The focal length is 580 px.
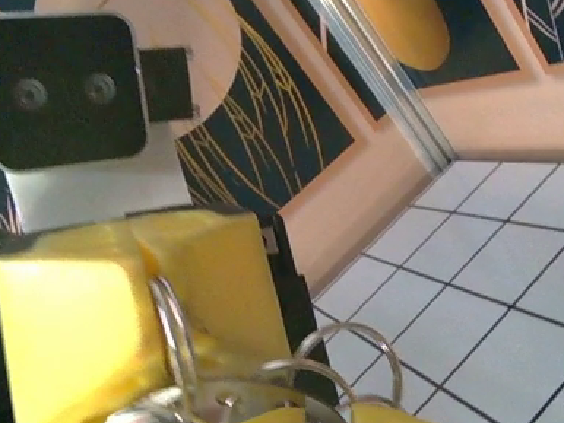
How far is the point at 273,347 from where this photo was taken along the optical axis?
0.108 m

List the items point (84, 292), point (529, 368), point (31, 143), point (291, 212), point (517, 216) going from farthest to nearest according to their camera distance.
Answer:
point (291, 212)
point (517, 216)
point (529, 368)
point (31, 143)
point (84, 292)

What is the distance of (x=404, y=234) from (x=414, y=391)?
11.22 inches

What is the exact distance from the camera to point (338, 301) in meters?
0.739

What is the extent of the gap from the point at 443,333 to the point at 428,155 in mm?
392

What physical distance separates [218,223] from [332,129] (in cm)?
74.6

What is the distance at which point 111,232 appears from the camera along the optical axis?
0.116 metres

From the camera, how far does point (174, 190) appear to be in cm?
18.7

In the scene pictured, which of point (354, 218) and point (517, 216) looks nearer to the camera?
point (517, 216)

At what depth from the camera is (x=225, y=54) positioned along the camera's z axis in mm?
780

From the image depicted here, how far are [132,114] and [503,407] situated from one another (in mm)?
384

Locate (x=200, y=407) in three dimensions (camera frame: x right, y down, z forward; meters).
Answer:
(-0.014, 0.033, 0.097)

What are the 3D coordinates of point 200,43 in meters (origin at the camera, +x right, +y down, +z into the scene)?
(-0.105, -0.221, 0.768)

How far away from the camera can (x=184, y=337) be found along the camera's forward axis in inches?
3.45

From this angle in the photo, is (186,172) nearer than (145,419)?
No

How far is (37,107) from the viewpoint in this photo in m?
0.166

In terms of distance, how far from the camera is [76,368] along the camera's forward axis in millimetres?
93

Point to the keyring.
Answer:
(347, 371)
